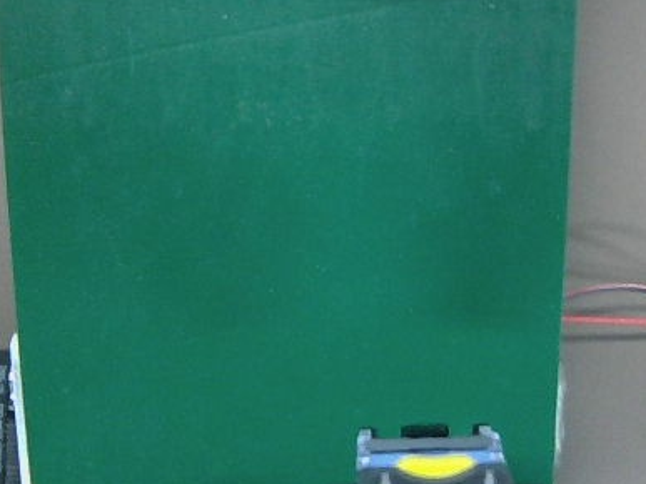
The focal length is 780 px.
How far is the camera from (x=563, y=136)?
0.20 meters

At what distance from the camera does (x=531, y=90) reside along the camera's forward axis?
0.20 meters

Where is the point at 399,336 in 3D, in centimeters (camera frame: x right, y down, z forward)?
(2.1, 2.6, 21.5)

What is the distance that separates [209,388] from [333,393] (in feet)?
0.11

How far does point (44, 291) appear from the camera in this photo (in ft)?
0.69

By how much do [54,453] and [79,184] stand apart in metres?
0.07

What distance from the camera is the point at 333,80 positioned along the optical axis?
20.4 cm

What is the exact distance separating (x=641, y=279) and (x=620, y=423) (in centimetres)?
5.7

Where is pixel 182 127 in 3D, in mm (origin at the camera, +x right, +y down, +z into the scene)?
(-36, -30, 206)

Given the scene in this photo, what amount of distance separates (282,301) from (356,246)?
0.03 m

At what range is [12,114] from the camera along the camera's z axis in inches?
8.02

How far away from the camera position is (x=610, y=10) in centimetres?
27.1

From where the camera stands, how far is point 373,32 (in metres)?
0.20

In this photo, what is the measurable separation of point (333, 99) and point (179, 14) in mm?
44

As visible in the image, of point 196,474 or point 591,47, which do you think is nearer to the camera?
point 196,474

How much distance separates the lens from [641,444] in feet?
0.97

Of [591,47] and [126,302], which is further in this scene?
[591,47]

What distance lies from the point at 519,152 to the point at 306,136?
0.06 m

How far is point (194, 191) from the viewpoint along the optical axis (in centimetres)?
20.8

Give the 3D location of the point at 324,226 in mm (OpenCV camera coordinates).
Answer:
(1, -4, 210)

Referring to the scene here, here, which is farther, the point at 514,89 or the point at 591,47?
the point at 591,47
